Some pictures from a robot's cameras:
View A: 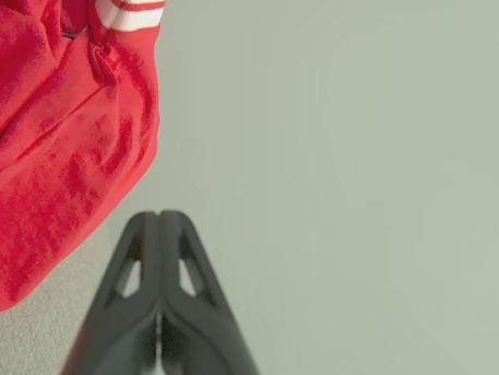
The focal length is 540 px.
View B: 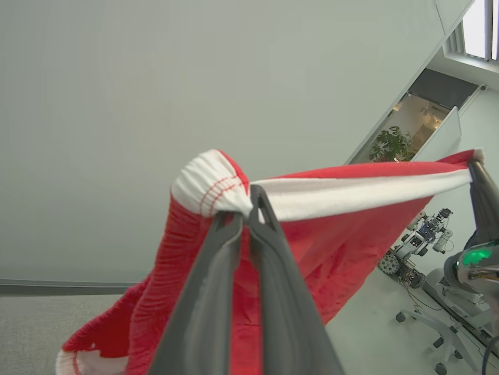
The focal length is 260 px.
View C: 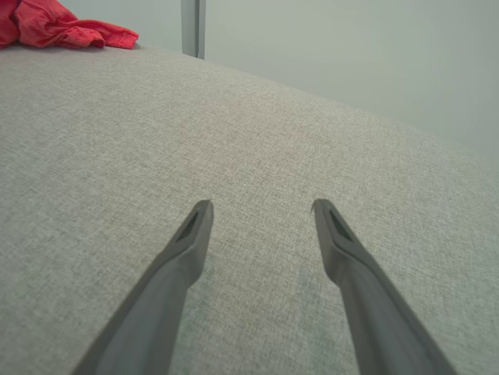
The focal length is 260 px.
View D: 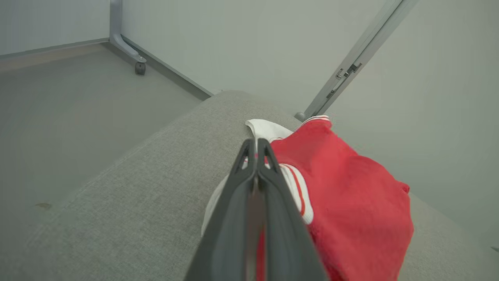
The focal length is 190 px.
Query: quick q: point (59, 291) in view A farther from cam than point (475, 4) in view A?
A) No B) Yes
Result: A) No
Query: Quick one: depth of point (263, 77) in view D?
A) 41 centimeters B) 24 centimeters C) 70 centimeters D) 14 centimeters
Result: C) 70 centimeters
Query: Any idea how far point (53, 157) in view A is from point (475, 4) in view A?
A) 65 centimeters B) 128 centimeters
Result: A) 65 centimeters
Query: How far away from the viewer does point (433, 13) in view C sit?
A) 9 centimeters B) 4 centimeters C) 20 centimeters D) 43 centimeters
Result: D) 43 centimeters
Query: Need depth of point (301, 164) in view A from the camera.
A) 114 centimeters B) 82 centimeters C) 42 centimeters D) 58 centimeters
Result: B) 82 centimeters
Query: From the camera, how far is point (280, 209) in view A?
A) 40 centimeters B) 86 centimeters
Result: B) 86 centimeters
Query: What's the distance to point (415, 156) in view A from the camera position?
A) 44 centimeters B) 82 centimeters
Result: B) 82 centimeters
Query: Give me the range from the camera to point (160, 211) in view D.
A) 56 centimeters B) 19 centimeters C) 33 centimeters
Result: B) 19 centimeters
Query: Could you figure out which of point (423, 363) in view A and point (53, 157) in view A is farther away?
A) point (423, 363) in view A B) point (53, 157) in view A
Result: A) point (423, 363) in view A
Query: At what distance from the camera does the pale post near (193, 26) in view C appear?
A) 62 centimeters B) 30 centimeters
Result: A) 62 centimeters
